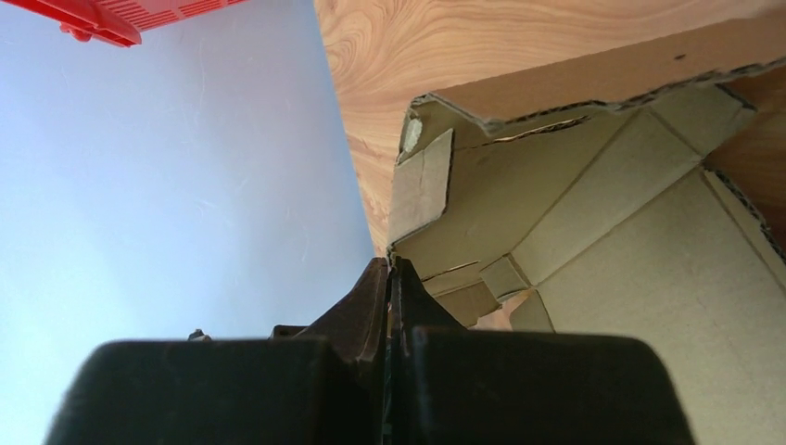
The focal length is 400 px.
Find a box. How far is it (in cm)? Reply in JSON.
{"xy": [565, 203], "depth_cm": 16.4}
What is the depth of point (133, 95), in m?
0.559
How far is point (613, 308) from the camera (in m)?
0.157
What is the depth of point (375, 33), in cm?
35.0
